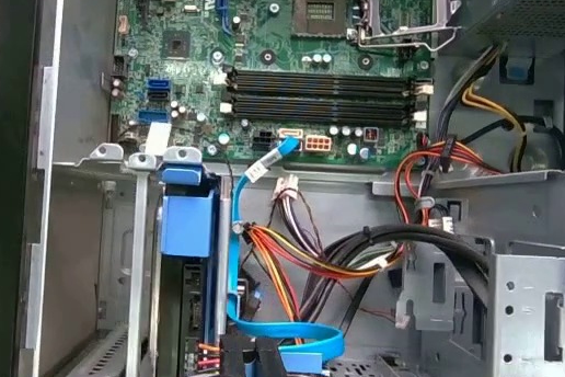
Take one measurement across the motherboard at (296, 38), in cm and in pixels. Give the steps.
True size ≈ 23.2 cm
Endpoints: (116, 32), (426, 44)
Apparent size = sqrt((426 - 116)^2 + (44 - 32)^2) = 310 px
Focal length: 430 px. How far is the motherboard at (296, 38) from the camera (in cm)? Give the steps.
Distance from the camera = focal length * true size / apparent size = 430 * 23.2 / 310 = 32.2 cm
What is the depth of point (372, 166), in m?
0.328
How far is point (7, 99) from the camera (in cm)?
18.0
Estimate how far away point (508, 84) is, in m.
0.334
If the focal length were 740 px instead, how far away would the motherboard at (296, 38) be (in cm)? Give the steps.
Distance from the camera = focal length * true size / apparent size = 740 * 23.2 / 310 = 55.4 cm
